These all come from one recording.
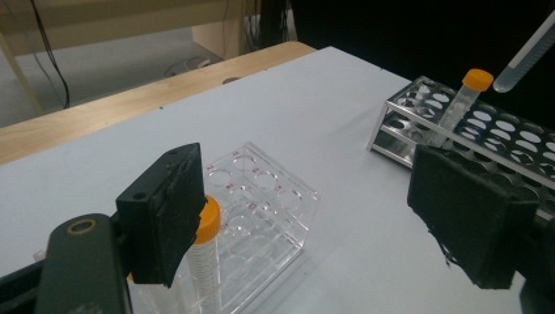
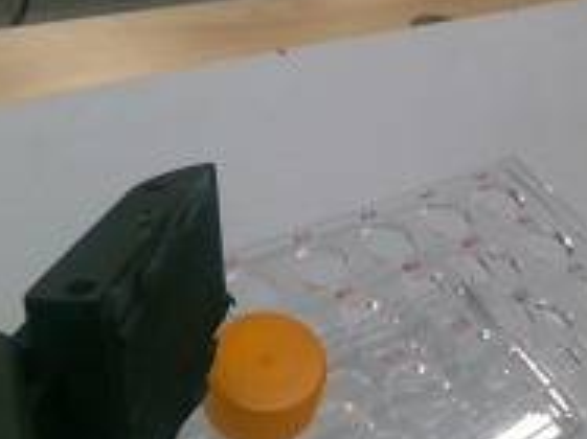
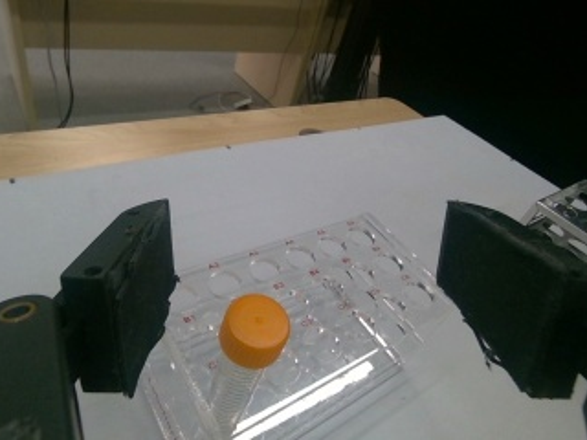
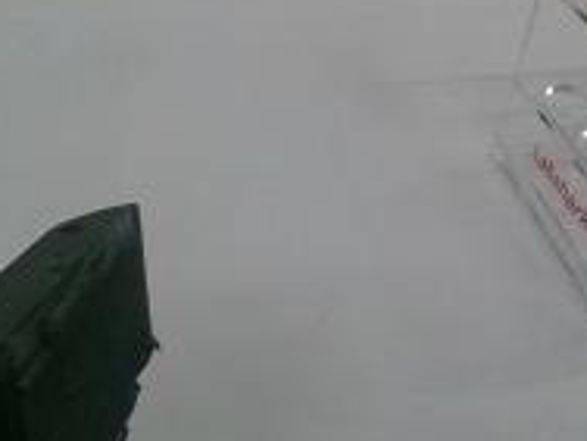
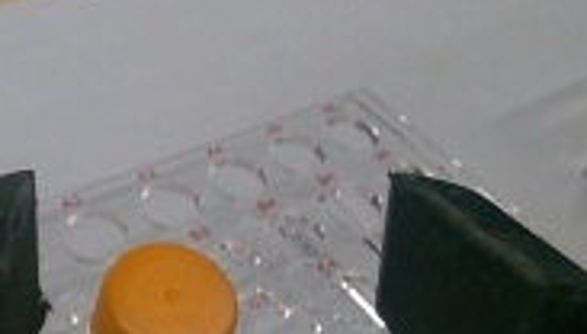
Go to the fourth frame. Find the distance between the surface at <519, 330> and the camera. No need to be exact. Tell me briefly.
19 cm.
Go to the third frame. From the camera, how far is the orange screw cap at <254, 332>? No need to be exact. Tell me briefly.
Depth: 12 cm.
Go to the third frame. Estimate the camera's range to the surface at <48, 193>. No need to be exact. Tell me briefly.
Looks like 30 cm.
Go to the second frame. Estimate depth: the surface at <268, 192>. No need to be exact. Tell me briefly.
Approximately 33 cm.
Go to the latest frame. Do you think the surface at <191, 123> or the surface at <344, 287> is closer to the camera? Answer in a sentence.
The closer one is the surface at <344, 287>.
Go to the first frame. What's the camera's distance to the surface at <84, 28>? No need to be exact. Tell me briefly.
Approximately 125 cm.
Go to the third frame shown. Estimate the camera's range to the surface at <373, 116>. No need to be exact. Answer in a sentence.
The camera is 63 cm from the surface at <373, 116>.
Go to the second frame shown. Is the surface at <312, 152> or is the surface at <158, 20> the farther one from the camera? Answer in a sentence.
The surface at <158, 20> is farther.
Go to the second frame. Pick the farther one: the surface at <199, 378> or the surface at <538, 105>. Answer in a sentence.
The surface at <538, 105> is further away.
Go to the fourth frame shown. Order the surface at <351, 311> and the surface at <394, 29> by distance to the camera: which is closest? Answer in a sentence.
The surface at <351, 311> is nearer.
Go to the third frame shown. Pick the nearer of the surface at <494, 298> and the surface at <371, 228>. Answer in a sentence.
That would be the surface at <494, 298>.
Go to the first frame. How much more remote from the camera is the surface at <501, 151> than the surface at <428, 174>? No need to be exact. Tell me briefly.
Something like 18 cm.
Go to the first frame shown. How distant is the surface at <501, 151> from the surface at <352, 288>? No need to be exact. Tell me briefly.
~19 cm
